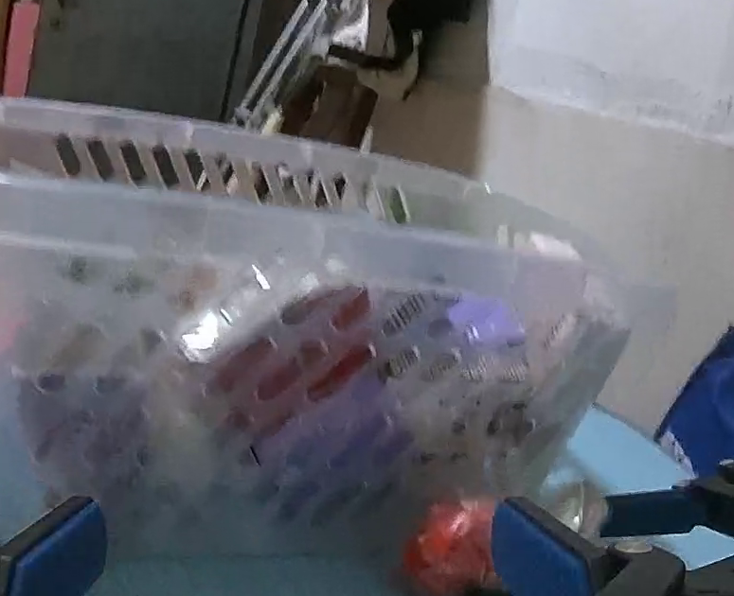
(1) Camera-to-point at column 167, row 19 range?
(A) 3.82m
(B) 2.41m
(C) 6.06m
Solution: (B)
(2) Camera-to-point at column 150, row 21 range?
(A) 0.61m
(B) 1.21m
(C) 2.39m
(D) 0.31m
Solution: (C)
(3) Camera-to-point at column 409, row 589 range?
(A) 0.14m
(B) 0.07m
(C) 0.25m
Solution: (C)
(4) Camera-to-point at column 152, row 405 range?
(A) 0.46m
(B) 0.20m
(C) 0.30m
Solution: (B)
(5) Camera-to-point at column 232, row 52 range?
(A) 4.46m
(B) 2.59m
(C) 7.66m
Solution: (B)
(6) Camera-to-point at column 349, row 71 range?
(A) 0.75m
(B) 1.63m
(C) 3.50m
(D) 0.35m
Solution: (B)
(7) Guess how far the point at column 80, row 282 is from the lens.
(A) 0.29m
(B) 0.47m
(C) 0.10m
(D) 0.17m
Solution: (D)
